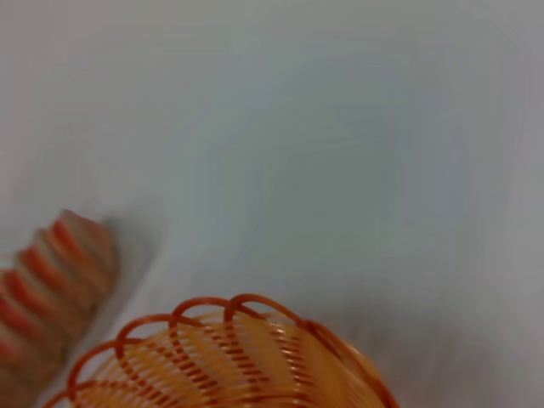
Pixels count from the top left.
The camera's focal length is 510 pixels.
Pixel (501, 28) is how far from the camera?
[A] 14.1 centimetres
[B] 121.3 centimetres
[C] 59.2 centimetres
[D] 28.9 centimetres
[D]

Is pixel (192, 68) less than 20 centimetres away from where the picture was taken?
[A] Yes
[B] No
[B]

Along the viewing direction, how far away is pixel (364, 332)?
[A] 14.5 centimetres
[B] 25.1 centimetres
[B]

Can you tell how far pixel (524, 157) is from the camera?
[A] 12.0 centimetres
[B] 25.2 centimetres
[B]

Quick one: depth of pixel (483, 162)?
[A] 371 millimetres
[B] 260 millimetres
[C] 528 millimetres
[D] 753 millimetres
[B]

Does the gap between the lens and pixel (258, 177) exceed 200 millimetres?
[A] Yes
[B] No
[A]

